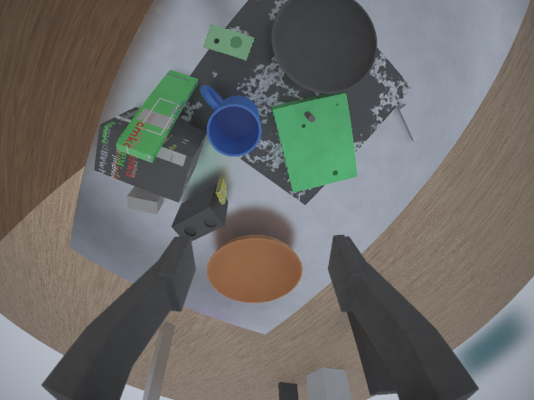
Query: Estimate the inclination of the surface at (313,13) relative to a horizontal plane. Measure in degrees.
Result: 28
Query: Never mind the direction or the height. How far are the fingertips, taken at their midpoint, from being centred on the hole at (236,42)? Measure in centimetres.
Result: 13.5
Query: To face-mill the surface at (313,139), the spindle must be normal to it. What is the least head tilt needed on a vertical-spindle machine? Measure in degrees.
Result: 0
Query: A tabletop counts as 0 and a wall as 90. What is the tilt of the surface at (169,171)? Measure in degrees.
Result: 0
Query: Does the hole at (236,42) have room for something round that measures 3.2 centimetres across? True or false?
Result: False.
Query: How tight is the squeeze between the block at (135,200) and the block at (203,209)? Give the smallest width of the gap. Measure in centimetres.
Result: 3.5
